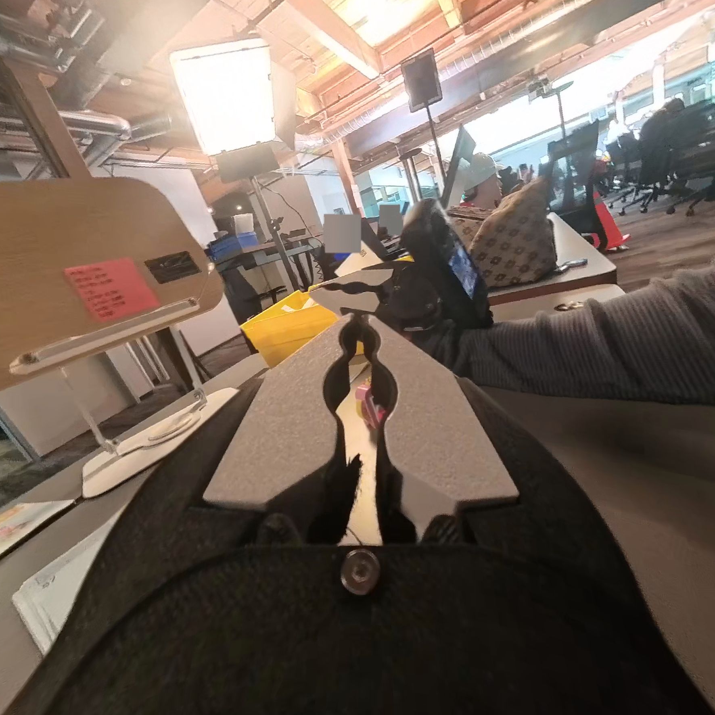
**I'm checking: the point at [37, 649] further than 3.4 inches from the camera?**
yes

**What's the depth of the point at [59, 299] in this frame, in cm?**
In this image, the depth of the point at [59, 299] is roughly 40.6 centimetres.

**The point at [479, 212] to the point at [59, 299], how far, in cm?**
Straight-line distance, the point at [479, 212] to the point at [59, 299]: 70.0 centimetres.

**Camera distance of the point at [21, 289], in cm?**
The distance between the lens and the point at [21, 289] is 38.6 centimetres.

